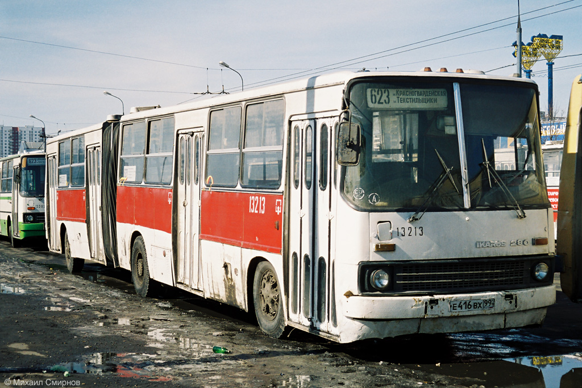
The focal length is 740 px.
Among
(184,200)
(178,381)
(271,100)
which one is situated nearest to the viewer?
(178,381)

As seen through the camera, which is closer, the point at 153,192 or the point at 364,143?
the point at 364,143

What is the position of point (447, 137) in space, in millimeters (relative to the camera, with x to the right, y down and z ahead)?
(1548, -556, 7301)

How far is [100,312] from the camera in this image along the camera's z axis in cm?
1109

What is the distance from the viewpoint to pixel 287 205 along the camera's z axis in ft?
27.4

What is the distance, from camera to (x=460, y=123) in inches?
289

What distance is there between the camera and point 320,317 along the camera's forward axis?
767 centimetres

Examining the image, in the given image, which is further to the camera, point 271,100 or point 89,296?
point 89,296

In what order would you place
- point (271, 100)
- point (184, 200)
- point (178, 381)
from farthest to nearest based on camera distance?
point (184, 200), point (271, 100), point (178, 381)

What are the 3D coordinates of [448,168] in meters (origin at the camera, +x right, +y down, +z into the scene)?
(1.55, -0.25, 7.25)

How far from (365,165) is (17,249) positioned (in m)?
19.7

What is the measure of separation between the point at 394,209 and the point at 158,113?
646cm

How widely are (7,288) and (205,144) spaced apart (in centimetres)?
573

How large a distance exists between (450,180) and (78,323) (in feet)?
18.5

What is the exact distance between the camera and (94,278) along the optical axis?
1577 centimetres

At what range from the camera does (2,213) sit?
1053 inches

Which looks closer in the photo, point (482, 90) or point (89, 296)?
point (482, 90)

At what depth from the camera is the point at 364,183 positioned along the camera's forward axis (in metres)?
7.17

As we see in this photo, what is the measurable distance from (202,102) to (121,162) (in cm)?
396

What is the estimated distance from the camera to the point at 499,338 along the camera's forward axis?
8.81 m

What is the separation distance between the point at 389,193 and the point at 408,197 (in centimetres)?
20

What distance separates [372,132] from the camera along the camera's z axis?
721 centimetres

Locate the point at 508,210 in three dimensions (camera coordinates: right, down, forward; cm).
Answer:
(219, 17, 743)
